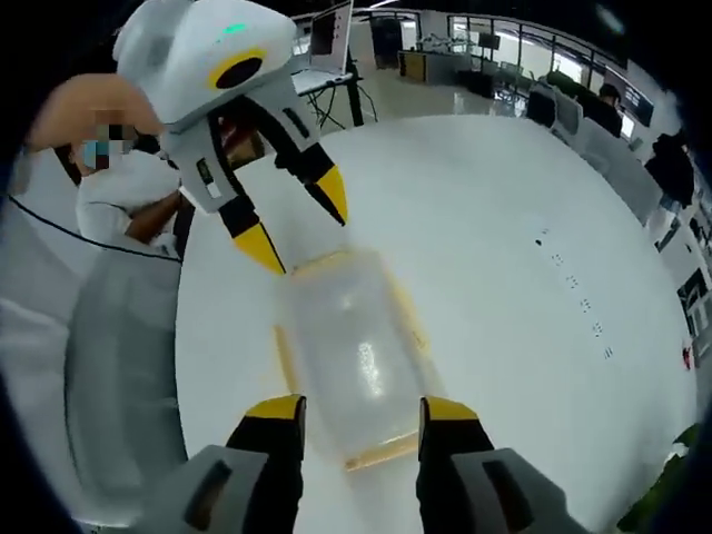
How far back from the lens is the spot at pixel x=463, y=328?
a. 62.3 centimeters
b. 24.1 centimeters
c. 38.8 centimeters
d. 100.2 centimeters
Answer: b
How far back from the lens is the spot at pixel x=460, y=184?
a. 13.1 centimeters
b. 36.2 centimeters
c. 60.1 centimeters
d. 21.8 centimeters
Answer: b
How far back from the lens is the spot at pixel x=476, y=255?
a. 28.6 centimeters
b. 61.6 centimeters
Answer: a
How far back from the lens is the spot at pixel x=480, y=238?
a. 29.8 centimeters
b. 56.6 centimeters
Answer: a
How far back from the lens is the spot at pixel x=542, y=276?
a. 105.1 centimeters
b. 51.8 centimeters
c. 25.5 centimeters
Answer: c
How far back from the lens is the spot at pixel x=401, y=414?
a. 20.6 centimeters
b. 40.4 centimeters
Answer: a
